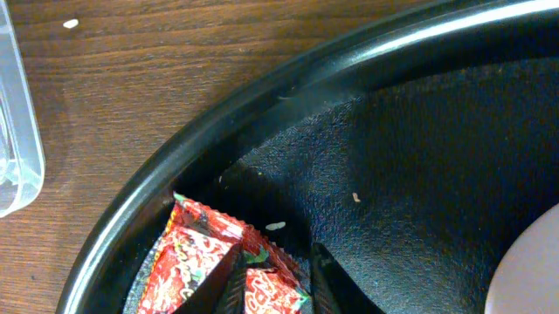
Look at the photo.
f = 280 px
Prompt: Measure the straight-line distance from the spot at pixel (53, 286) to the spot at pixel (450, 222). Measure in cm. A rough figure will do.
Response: ~18 cm.

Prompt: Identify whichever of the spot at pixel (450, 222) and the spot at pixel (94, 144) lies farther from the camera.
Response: The spot at pixel (94, 144).

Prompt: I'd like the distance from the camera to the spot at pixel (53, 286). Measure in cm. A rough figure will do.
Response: ~14 cm.

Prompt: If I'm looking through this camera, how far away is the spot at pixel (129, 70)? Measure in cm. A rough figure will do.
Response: ~11 cm.

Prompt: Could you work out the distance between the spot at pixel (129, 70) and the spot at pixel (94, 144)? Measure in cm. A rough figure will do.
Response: ~3 cm.

